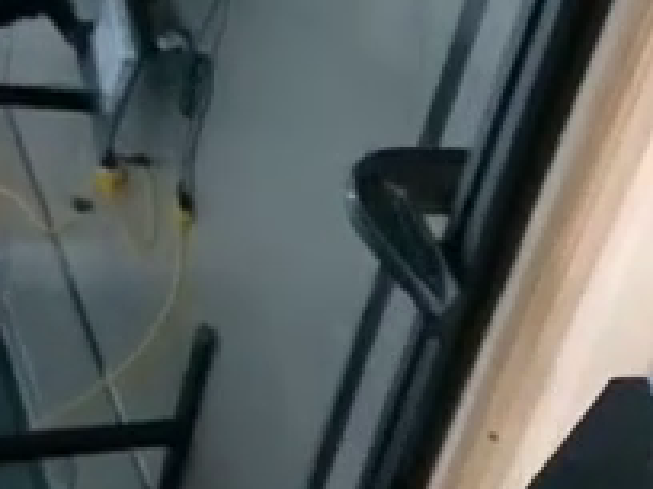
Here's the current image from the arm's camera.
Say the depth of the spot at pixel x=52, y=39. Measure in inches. I'd estimate 158.1 in.
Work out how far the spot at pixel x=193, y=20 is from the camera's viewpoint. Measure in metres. Approximately 3.351 m.
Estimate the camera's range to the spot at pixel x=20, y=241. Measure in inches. Maybe 200.7 in.
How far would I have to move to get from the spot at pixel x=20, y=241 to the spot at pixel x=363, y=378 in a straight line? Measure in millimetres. That's roughly 3116 mm.
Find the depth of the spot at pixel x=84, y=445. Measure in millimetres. Depth: 3172 mm.
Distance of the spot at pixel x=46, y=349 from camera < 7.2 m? Yes.
